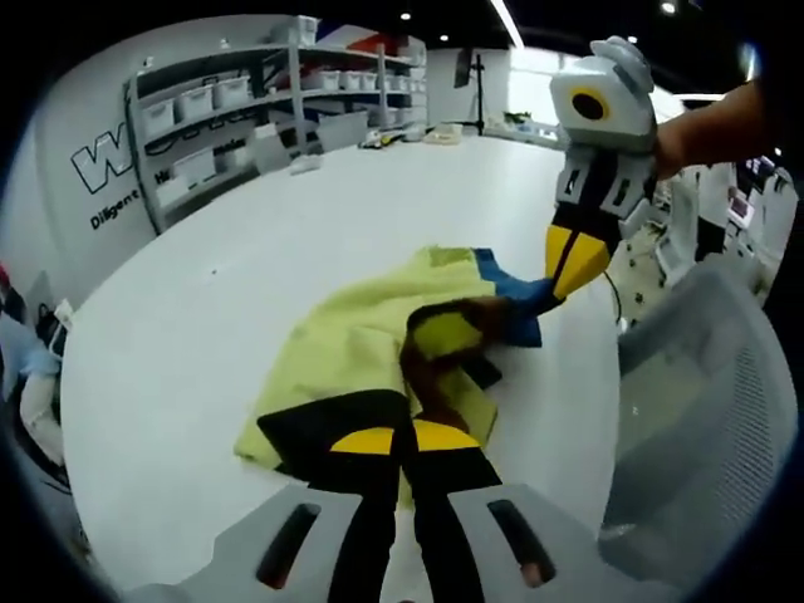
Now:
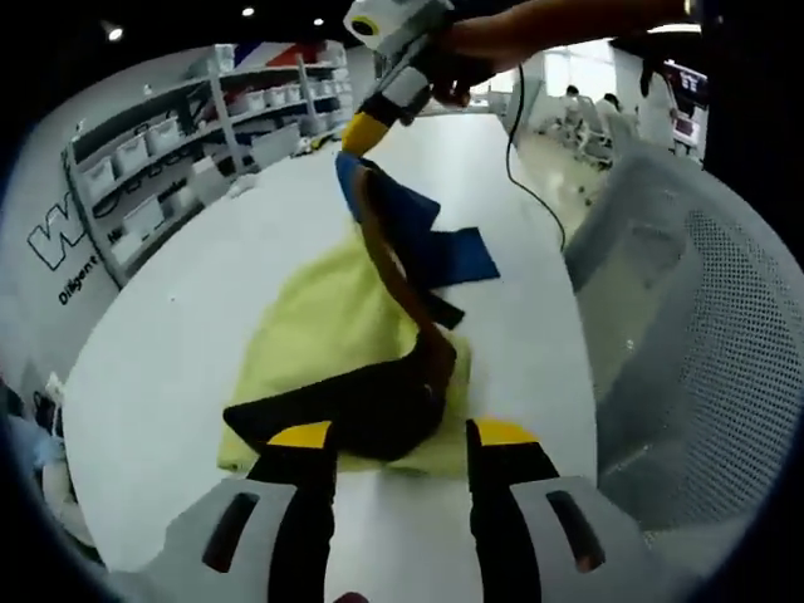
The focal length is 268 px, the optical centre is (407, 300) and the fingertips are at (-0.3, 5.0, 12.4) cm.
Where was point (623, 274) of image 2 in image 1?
[666, 372]
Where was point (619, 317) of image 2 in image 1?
[650, 408]
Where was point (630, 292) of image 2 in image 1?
[667, 388]
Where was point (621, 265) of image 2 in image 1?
[666, 364]
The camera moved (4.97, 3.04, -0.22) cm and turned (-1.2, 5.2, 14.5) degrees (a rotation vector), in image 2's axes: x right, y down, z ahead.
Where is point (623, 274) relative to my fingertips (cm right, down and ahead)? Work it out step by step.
In image 1: (666, 372)
Lens distortion: too large to triangulate
Depth ≈ 17.9 cm
Right of the camera ≈ 19.2 cm
Down from the camera ≈ -2.3 cm
From the fingertips = (right, down, depth) − fingertips = (19.2, -2.3, 17.9) − (-0.3, 5.0, 12.4) = (19.5, -7.3, 5.5) cm
Would the fingertips close on that exact spot? no
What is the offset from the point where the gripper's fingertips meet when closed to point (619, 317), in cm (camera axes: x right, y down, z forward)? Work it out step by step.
In image 1: (650, 408)
Lens distortion: too large to triangulate
Depth ≈ 17.0 cm
Right of the camera ≈ 17.6 cm
Down from the camera ≈ 1.3 cm
From the fingertips = (right, down, depth) − fingertips = (17.6, 1.3, 17.0) − (-0.3, 5.0, 12.4) = (17.9, -3.7, 4.6) cm
Would the fingertips close on that exact spot? no
